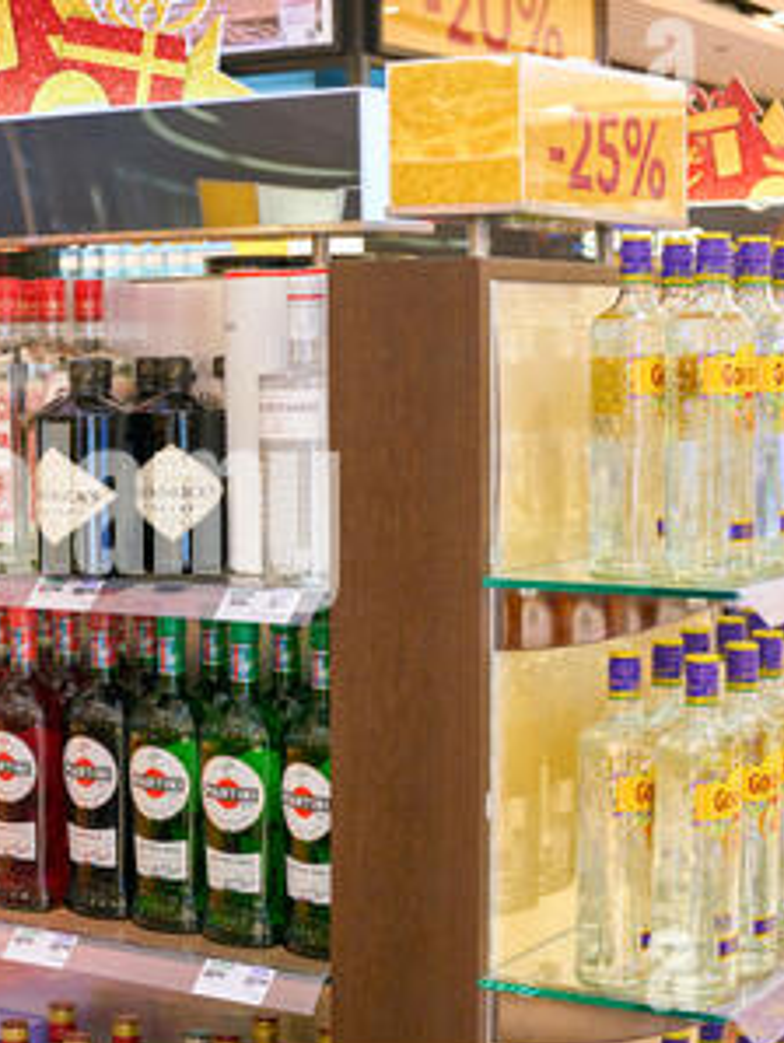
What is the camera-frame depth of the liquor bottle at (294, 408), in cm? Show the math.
Edge pixels: (290, 272), (296, 580)
Real size across the view ≈ 37.2 cm
Apparent size = √((296 - 290)² + (580 - 272)²) = 308 px
Focal length ≈ 1860 px
Depth = focal length · real size / apparent size = 1860 · 37.2 / 308 = 224.6 cm
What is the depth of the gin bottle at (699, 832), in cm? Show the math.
Edge pixels: (706, 654), (693, 1010)
Real size across the view ≈ 39.4 cm
Apparent size = √((706 - 693)² + (1010 - 654)²) = 356 px
Depth = focal length · real size / apparent size = 1860 · 39.4 / 356 = 205.9 cm
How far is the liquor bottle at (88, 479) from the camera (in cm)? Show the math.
Edge pixels: (77, 356), (92, 579)
Real size across the view ≈ 28.8 cm
Apparent size = √((92 - 77)² + (579 - 356)²) = 224 px
Depth = focal length · real size / apparent size = 1860 · 28.8 / 224 = 239.1 cm
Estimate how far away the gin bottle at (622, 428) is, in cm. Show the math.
Edge pixels: (629, 232), (625, 579)
Real size across the view ≈ 39.5 cm
Apparent size = √((629 - 625)² + (579 - 232)²) = 347 px
Depth = focal length · real size / apparent size = 1860 · 39.5 / 347 = 211.7 cm
